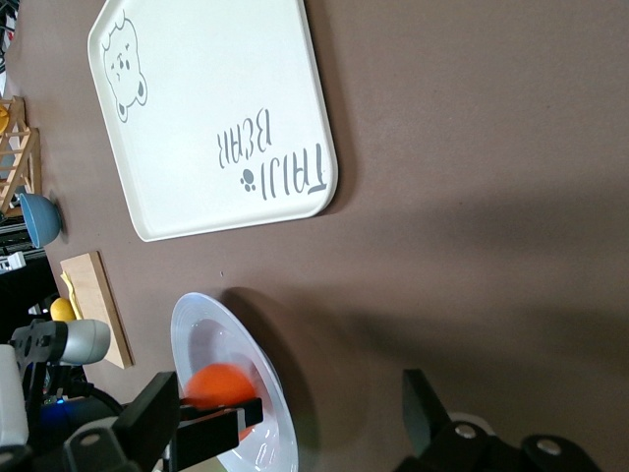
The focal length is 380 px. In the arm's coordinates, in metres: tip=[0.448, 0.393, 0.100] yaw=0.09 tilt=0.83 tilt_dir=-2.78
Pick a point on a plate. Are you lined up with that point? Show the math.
Plate: pixel (208, 334)
Going straight down, the gripper lands at: (418, 298)
Gap right in the picture ≈ -0.235 m
Gap up in the picture ≈ -0.121 m
Picture right, in the arm's axes = (cos(yaw), sin(yaw)) = (cos(0.09), sin(0.09)) = (0.996, 0.090)
Picture up, in the arm's axes = (-sin(yaw), cos(yaw)) = (-0.090, 0.996)
Move = gap right · picture right + gap up · picture up = -0.235 · (0.996, 0.090) + (-0.121) · (-0.090, 0.996) = (-0.223, -0.142) m
New position = tip + move = (0.448, 0.393) + (-0.223, -0.142) = (0.225, 0.251) m
Distance to move = √((-0.223)² + (-0.142)²) = 0.264 m
Lined up (within 0.02 m)? 0.264 ≥ 0.02, so no
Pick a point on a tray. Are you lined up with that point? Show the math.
Tray: pixel (208, 86)
Going straight down, the gripper lands at: (418, 298)
Gap right in the picture ≈ -0.212 m
Gap up in the picture ≈ 0.131 m
Picture right, in the arm's axes = (cos(yaw), sin(yaw)) = (cos(0.09), sin(0.09)) = (0.996, 0.090)
Picture up, in the arm's axes = (-sin(yaw), cos(yaw)) = (-0.090, 0.996)
Move = gap right · picture right + gap up · picture up = -0.212 · (0.996, 0.090) + 0.131 · (-0.090, 0.996) = (-0.223, 0.111) m
New position = tip + move = (0.448, 0.393) + (-0.223, 0.111) = (0.225, 0.504) m
Distance to move = √((-0.223)² + 0.111²) = 0.249 m
Lined up (within 0.02 m)? 0.249 ≥ 0.02, so no
